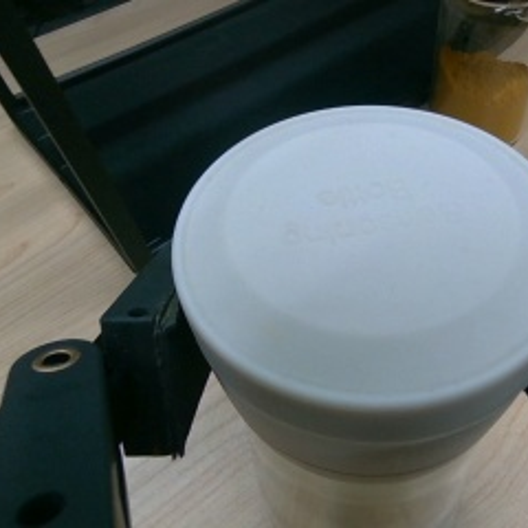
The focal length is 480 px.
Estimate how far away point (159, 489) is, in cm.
16.4
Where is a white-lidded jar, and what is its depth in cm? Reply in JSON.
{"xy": [375, 251], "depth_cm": 7.0}
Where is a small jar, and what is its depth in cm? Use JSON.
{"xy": [496, 31], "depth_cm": 22.3}
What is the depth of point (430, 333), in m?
0.061
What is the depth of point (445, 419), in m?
0.059
